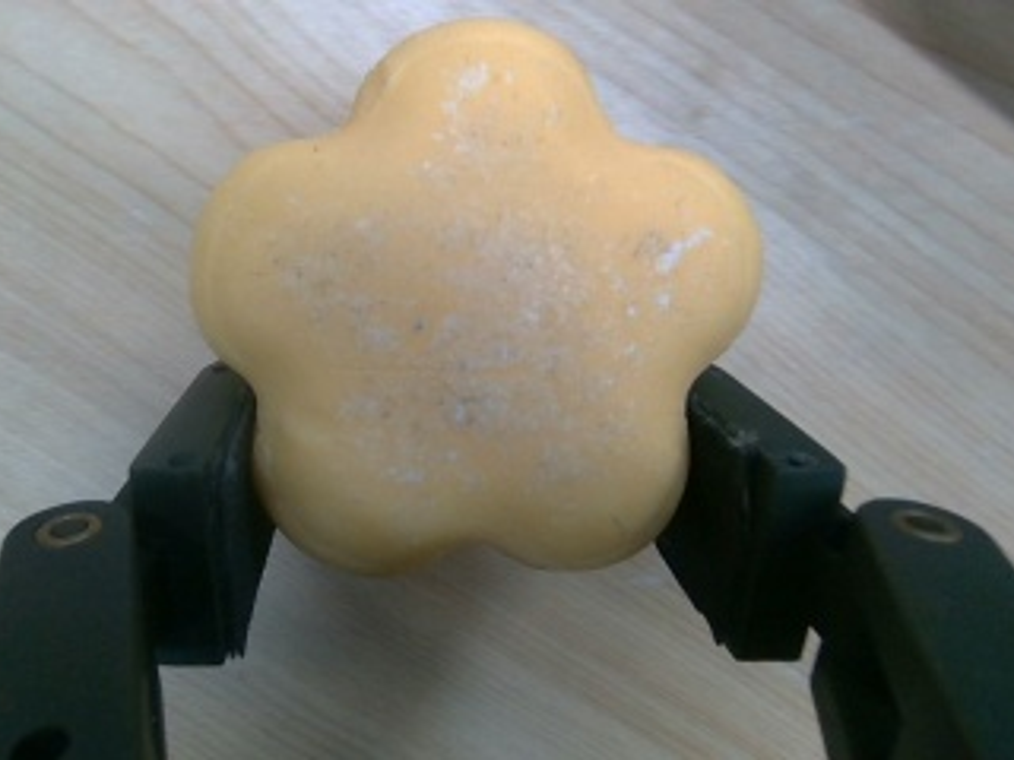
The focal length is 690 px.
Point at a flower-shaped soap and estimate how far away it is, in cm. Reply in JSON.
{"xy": [476, 292], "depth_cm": 7.1}
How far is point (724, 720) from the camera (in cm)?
13.4
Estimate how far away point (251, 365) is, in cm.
7.6
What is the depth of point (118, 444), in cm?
12.0
